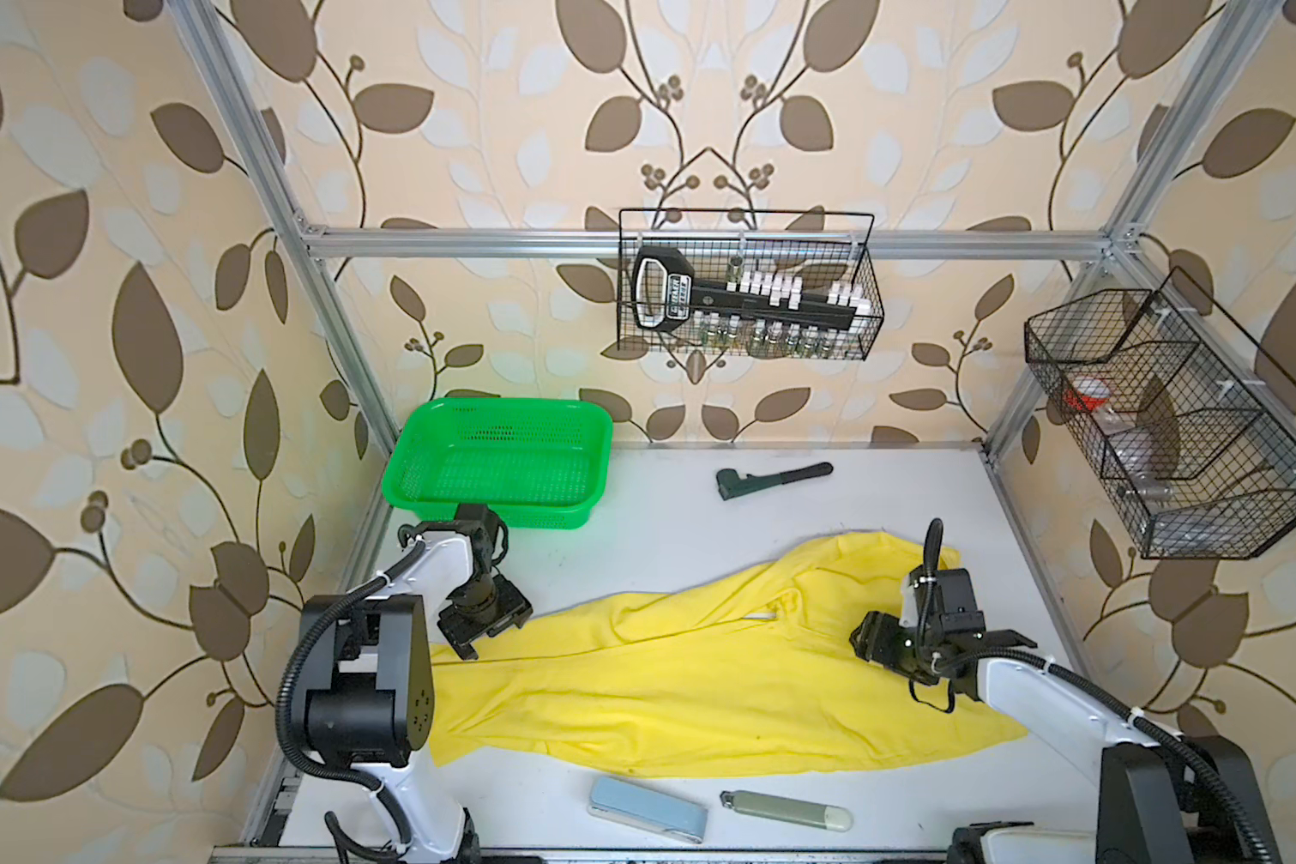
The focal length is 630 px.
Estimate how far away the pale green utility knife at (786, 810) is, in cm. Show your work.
Edges: (719, 799), (852, 821)
Real size: about 16.9 cm
Apparent size = sqrt((852 - 719)^2 + (821 - 799)^2) = 135 px
Depth = focal length * real size / apparent size = 630 * 16.9 / 135 = 78.9 cm
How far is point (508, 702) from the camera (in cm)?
90.4
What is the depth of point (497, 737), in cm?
87.5
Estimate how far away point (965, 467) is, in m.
1.21
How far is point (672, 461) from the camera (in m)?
1.24
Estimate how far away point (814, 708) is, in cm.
90.3
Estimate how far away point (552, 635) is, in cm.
97.2
